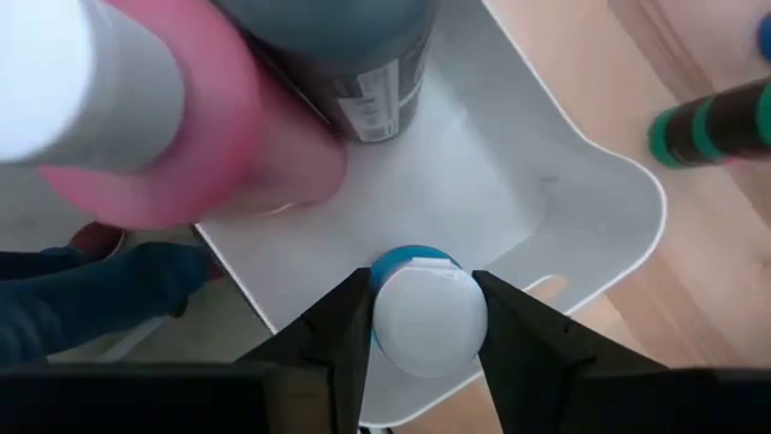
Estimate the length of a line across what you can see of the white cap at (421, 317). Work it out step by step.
Physical size: about 2.6 cm
Endpoints: (374, 317), (486, 317)
Apparent size = 486 - 374 = 112 px
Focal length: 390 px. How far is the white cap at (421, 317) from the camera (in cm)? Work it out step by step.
Distance = focal length * physical size / apparent size = 390 * 2.6 / 112 = 9.1 cm
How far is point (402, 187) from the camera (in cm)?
21.2
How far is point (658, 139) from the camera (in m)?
0.201
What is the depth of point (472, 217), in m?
0.212
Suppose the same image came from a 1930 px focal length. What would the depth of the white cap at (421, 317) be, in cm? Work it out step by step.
Distance = focal length * physical size / apparent size = 1930 * 2.6 / 112 = 44.8 cm
